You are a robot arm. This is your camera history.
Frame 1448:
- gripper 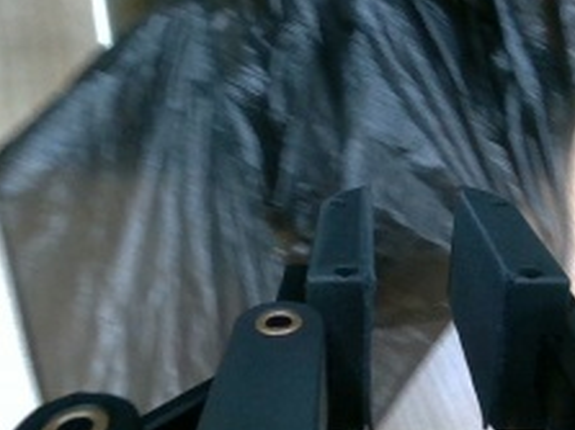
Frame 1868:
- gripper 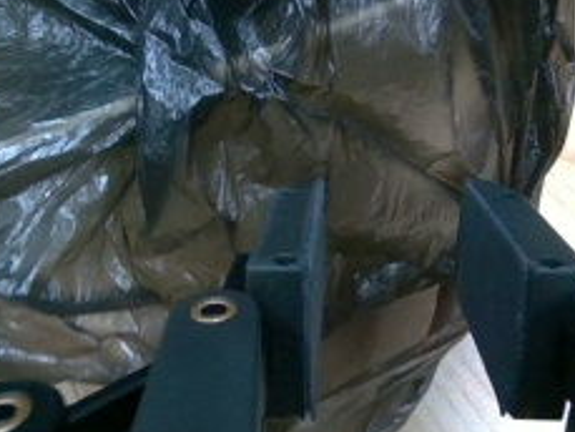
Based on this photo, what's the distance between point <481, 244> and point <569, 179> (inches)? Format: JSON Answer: {"value_in": 7.4}
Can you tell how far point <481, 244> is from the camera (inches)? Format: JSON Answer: {"value_in": 3.5}
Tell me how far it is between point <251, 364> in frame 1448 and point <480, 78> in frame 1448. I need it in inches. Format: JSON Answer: {"value_in": 5.1}
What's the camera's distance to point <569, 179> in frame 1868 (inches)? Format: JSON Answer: {"value_in": 9.7}
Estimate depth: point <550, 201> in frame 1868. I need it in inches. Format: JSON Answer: {"value_in": 9.5}
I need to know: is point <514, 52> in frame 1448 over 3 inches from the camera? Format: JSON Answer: {"value": true}
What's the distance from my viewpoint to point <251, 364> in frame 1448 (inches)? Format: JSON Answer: {"value_in": 2.6}
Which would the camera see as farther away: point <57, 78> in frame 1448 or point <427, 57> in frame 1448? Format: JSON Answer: {"value": "point <57, 78> in frame 1448"}
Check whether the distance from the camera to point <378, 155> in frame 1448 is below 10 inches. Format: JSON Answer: {"value": true}
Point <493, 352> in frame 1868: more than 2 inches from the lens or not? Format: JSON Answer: {"value": true}
